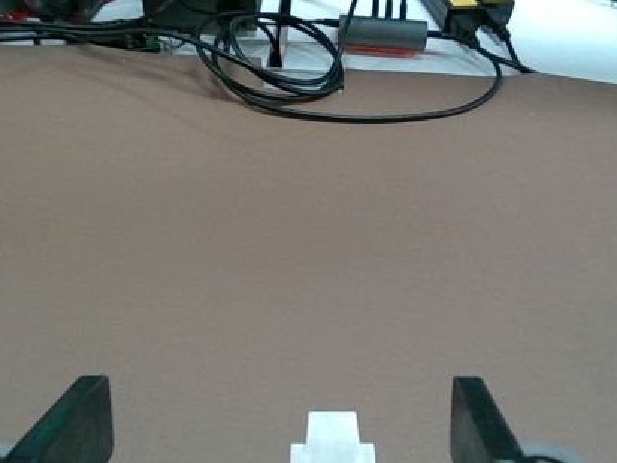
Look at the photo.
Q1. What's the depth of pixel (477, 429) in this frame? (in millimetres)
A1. 125

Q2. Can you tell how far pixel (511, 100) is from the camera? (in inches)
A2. 21.4

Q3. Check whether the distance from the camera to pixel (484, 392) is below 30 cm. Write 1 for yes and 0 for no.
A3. 1

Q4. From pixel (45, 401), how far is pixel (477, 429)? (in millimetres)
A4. 274

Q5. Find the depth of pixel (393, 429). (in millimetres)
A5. 323

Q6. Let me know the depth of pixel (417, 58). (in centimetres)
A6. 59.2

